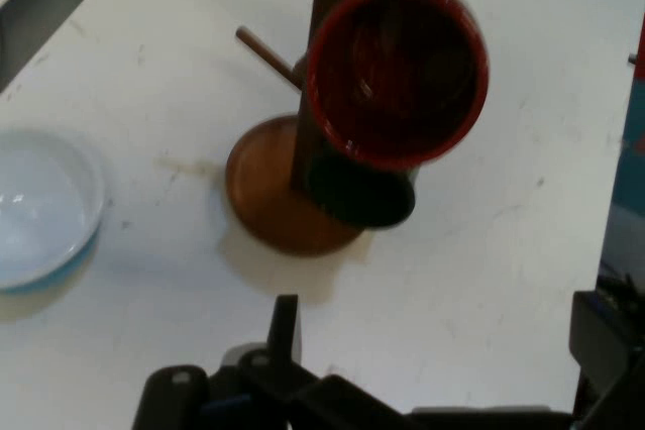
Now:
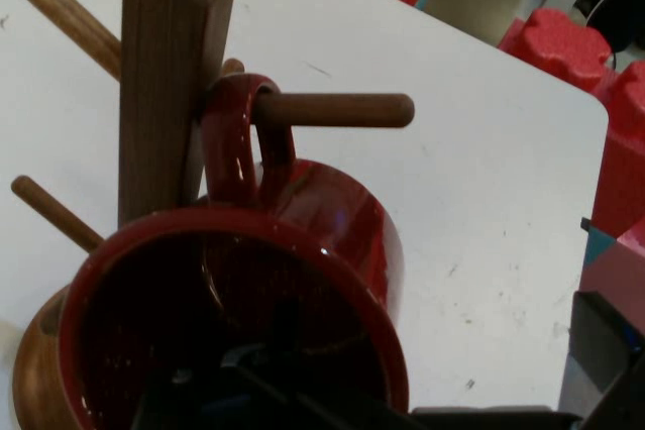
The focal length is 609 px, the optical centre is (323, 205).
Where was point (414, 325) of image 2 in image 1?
[494, 145]
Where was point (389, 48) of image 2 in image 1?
out of view
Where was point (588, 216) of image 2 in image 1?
[635, 51]
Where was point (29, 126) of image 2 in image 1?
[193, 35]
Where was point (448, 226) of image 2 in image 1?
[515, 73]
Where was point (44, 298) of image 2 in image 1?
[231, 145]
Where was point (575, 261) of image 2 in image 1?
[624, 89]
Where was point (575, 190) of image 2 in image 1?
[622, 35]
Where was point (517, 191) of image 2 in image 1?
[571, 41]
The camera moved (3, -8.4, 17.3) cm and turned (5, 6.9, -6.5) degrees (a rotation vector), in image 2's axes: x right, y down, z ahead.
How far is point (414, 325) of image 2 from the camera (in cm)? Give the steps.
Same point in image 1: (494, 145)
Lens distortion: small
With the camera's turn undone = (494, 145) rotated by (-5, -6.9, 6.5) degrees = (419, 214)
Parallax in y = 214 − 325 = -111 px
Pixels from centre = 214 − 205 = 9 px
Depth = (focal length × move down − pixels from centre × move ahead) / parallax = (609 × (-8.4) − 9 × 17.3) / (-111) = (-5115.6 − 155.7) / (-111) = -5271.3 / (-111) = 47.5 cm
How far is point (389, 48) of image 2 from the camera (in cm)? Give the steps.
Same point in image 1: out of view, so can't triangulate
Estimated depth ≈ 65.5 cm
